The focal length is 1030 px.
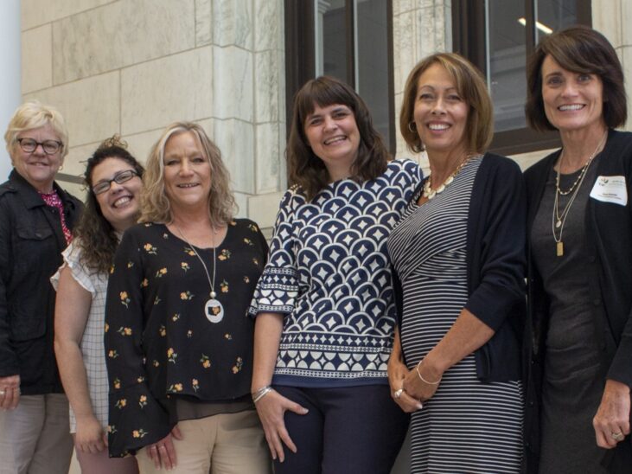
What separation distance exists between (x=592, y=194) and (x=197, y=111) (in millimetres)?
5043

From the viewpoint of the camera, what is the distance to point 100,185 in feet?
11.9

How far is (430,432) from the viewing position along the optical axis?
2744 mm

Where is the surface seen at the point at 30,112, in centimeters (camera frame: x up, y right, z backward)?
(49, -112, -408)

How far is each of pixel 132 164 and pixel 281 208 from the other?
710mm

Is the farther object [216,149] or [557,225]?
[216,149]

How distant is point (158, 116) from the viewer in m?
7.51

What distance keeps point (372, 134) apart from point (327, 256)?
1.49 ft

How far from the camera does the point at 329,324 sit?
3006 millimetres

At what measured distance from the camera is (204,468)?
318 cm

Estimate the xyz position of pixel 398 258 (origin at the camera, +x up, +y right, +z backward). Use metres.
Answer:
(-0.06, 0.23, -2.92)

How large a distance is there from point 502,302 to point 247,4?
5250 mm

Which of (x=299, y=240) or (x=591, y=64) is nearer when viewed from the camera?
(x=591, y=64)

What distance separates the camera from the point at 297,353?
3.03 metres

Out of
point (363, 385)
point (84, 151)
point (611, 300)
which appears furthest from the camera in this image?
point (84, 151)

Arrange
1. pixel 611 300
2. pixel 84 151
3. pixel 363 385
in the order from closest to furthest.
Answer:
pixel 611 300
pixel 363 385
pixel 84 151

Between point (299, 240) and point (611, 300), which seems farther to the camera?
point (299, 240)

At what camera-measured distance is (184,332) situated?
10.4ft

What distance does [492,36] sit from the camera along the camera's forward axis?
6568 mm

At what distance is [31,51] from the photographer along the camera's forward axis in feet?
27.6

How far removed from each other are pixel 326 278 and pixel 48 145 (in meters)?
1.56

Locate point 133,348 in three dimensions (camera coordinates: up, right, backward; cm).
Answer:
(-34, -56, -319)

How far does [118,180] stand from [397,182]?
3.44 feet
